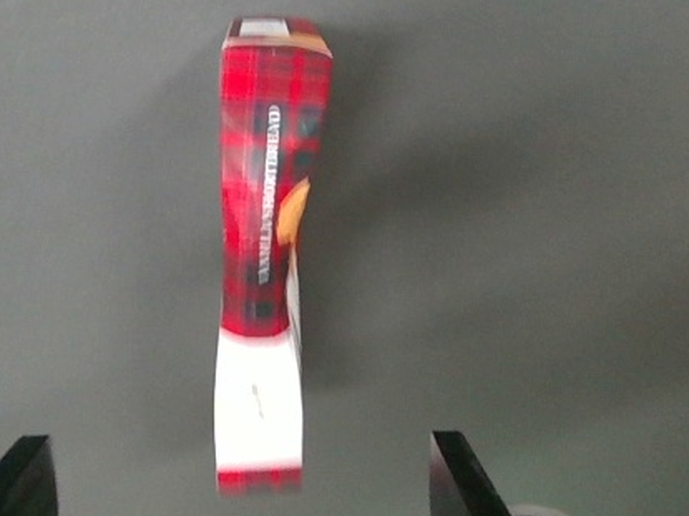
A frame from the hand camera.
If the end effector should aim straight at the box seen at column 268, row 241, what in-plane move is needed? Tell me briefly.
Roughly 0.6 cm to the right and 3.2 cm up.

What's the approach distance from the fingertips to the box seen at column 268, row 241? Answer in a sentence.
That'd be 9.9 cm.

